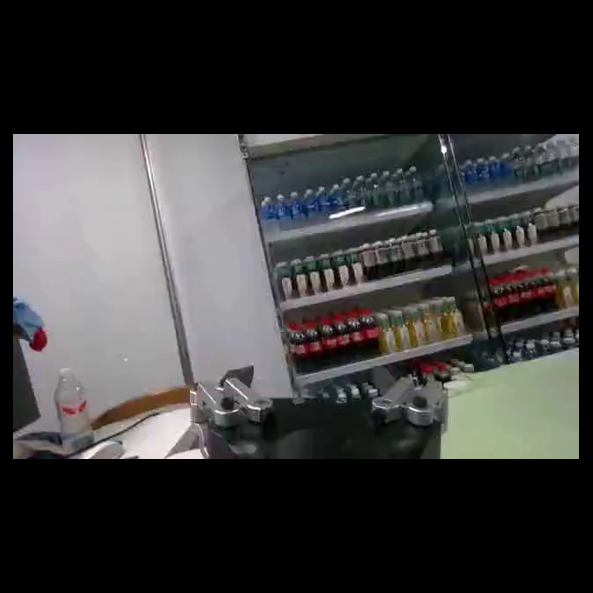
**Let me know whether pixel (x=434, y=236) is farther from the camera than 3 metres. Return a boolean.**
False

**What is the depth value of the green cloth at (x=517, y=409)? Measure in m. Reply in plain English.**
Looks like 0.48 metres.

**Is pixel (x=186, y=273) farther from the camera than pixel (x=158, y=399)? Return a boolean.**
True

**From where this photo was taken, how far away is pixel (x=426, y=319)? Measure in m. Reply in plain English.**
I'd estimate 1.44 metres.

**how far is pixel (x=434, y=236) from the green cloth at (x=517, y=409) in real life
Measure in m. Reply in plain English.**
Looks like 1.19 metres.

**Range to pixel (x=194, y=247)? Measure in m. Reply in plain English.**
Roughly 1.93 metres.

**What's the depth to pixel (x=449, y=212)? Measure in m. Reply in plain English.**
That's 1.42 metres.

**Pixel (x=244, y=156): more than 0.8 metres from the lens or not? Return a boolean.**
True

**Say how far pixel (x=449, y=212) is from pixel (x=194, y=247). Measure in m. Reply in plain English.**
That's roughly 1.52 metres.

